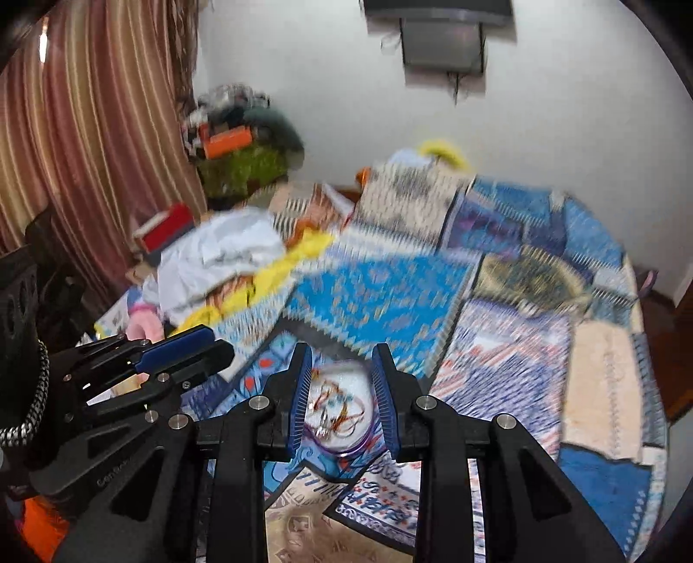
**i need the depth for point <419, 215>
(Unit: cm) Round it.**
57 centimeters.

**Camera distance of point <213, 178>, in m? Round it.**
1.46 meters.

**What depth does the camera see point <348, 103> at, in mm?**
1267 millimeters.

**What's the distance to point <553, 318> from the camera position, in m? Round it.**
0.26 meters.

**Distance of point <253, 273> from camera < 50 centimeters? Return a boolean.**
False

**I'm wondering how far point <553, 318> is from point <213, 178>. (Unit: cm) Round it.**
175 centimeters.

